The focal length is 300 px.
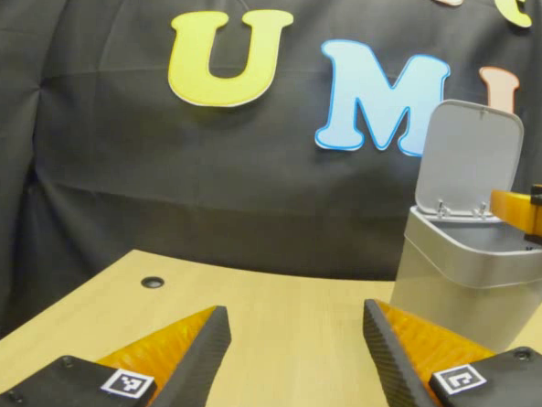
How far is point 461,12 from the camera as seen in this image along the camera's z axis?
526 mm

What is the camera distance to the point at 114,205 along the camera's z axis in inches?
30.55

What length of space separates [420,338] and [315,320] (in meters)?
0.524

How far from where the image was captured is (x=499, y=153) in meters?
0.404

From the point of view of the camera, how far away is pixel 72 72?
2.188 ft

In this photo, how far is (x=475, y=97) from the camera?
0.607m

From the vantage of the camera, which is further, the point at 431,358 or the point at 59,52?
the point at 59,52

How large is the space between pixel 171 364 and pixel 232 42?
76.9 cm

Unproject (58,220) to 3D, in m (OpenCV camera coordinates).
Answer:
(-0.728, 0.084, 0.810)

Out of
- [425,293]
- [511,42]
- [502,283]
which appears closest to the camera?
[502,283]

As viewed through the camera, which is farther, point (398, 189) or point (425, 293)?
point (398, 189)

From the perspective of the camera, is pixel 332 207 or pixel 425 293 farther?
pixel 332 207

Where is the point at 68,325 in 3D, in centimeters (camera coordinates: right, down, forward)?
(-40.9, 28.6, 43.4)

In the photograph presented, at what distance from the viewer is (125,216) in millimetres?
783

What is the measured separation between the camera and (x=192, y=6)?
0.606 meters

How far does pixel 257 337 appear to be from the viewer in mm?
508

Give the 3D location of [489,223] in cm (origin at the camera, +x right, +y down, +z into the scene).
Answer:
(38.8, 5.0, 41.6)

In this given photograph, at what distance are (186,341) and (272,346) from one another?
44.6cm

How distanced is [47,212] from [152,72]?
65.5 centimetres

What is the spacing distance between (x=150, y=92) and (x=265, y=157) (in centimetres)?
37.1

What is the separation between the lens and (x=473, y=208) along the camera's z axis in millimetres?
439

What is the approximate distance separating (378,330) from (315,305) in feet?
1.852

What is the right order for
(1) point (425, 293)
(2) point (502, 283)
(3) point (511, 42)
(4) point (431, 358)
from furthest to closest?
(3) point (511, 42), (1) point (425, 293), (2) point (502, 283), (4) point (431, 358)
